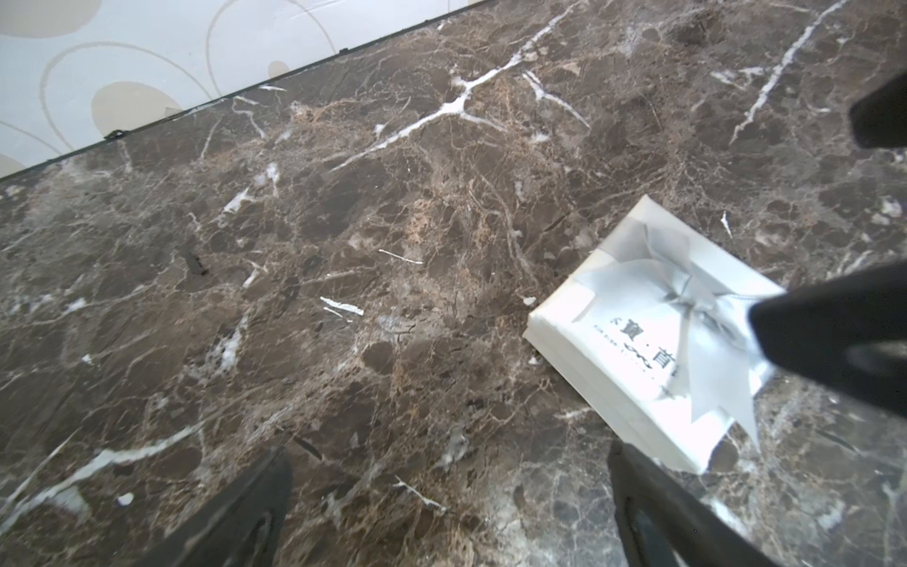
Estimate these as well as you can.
The horizontal offset in the image from the tool tip to the box at pixel (638,333) is 3 in right.
The remaining forward travel before the fingers are even with the box at pixel (638,333) is 2 in.
